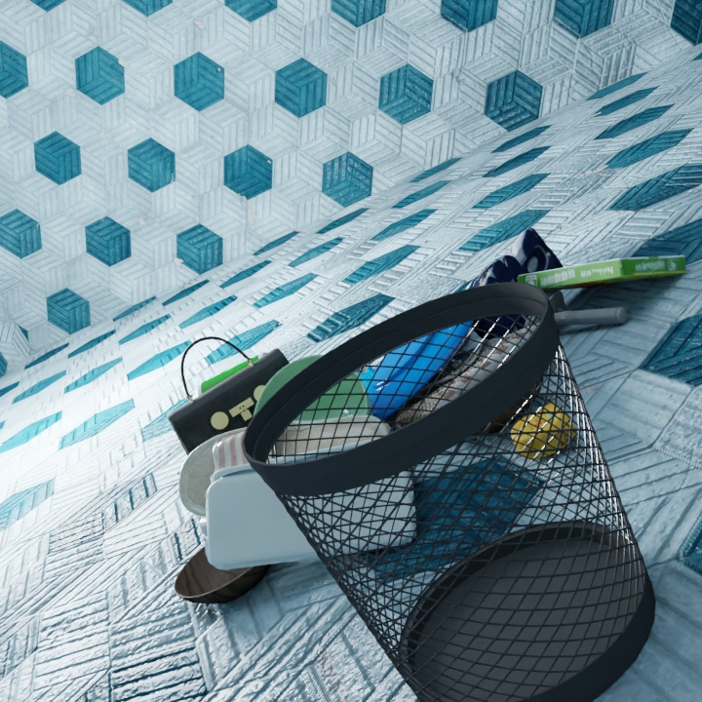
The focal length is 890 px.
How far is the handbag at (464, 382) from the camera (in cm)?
105.5
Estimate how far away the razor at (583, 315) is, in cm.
110.1
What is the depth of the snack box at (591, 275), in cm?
114.5
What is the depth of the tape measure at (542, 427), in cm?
87.6
